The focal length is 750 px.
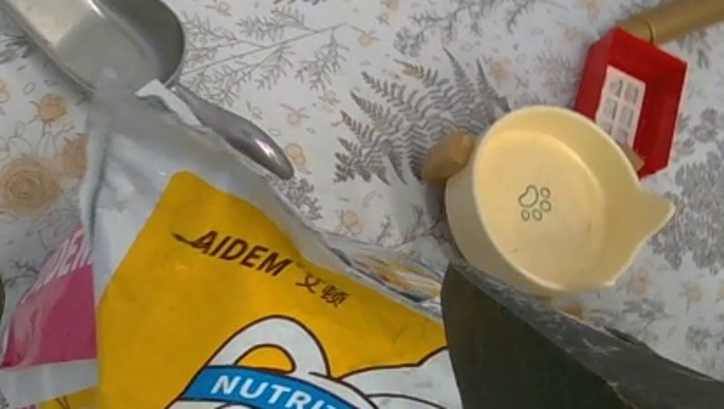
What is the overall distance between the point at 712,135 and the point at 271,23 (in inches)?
14.53

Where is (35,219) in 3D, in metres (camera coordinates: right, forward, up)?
(-0.202, 0.440, -0.009)

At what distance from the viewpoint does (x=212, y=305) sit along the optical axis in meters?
0.23

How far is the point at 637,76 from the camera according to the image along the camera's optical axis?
2.099 feet

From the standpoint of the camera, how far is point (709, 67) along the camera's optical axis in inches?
26.71

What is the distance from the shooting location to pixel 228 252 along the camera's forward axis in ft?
0.74

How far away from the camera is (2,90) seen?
1.491 ft

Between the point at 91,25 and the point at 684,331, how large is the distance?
0.47 meters

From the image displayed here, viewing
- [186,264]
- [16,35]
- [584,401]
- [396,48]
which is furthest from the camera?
[396,48]

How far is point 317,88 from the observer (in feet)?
1.77

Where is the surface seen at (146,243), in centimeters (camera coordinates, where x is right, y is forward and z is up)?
(-6.6, 22.1, -1.2)

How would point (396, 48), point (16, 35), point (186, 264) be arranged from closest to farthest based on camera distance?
point (186, 264) < point (16, 35) < point (396, 48)

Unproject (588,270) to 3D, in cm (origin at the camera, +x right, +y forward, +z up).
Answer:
(14.6, 53.3, -4.3)

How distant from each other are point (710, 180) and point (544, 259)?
19.2 centimetres

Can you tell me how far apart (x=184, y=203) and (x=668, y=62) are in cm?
50.7

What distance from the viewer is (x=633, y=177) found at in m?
0.55

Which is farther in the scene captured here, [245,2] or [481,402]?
[245,2]

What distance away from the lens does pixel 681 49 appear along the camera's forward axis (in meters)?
0.67

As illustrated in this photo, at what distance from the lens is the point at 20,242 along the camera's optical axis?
0.43 meters

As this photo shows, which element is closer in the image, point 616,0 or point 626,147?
point 626,147

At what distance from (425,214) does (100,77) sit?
0.24 meters

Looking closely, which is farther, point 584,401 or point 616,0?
point 616,0

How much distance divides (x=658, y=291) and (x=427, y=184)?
0.19m
